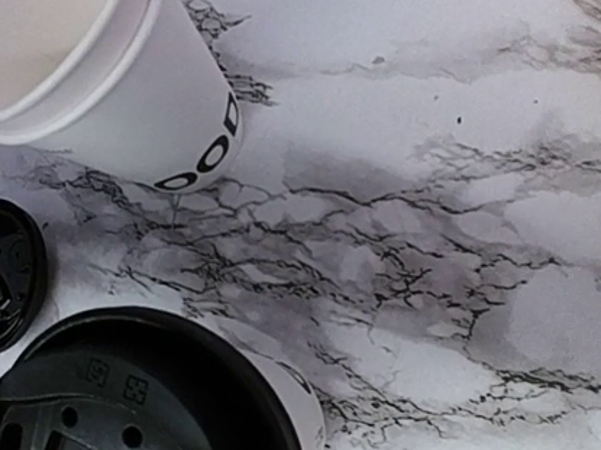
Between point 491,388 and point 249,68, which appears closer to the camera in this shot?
point 491,388

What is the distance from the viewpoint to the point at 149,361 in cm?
9.7

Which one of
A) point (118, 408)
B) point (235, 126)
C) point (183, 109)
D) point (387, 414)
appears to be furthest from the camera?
point (235, 126)

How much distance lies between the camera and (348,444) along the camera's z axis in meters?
0.196

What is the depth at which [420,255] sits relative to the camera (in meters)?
0.207

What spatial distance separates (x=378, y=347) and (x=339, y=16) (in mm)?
163

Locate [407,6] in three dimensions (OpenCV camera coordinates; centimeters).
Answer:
(5.6, -11.1, 23.6)

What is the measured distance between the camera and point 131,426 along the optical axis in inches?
3.61

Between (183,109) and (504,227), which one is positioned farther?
(504,227)

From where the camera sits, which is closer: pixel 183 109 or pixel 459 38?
pixel 183 109

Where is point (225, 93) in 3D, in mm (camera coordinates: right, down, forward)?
(-31, -56, 207)

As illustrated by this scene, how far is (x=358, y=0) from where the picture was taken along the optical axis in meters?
0.242

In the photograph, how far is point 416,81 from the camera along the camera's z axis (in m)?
0.225

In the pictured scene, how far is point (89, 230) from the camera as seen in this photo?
0.817 ft

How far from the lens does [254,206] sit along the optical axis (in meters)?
0.230

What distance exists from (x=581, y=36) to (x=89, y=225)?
27.2 cm

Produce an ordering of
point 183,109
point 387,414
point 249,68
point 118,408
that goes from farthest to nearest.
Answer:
1. point 249,68
2. point 387,414
3. point 183,109
4. point 118,408

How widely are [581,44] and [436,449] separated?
19.9 centimetres

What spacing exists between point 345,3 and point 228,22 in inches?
2.55

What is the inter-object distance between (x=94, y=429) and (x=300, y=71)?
19.4 cm

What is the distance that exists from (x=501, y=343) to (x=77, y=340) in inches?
6.33

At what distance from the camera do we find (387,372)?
0.199 metres

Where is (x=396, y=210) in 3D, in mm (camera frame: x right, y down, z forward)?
(41, -6, 214)
